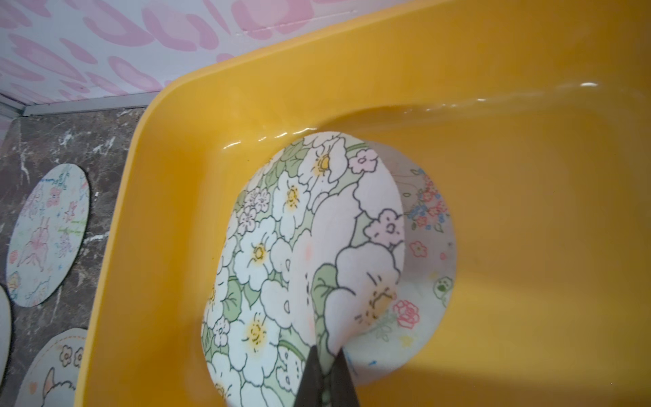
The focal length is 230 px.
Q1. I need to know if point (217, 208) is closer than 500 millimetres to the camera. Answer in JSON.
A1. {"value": true}

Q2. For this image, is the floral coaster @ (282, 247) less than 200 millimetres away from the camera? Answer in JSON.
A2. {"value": true}

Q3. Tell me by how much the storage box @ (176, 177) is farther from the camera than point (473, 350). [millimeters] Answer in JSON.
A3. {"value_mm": 64}

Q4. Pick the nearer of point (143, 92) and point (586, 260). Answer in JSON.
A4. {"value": "point (586, 260)"}

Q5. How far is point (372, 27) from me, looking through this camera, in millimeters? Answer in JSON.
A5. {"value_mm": 129}

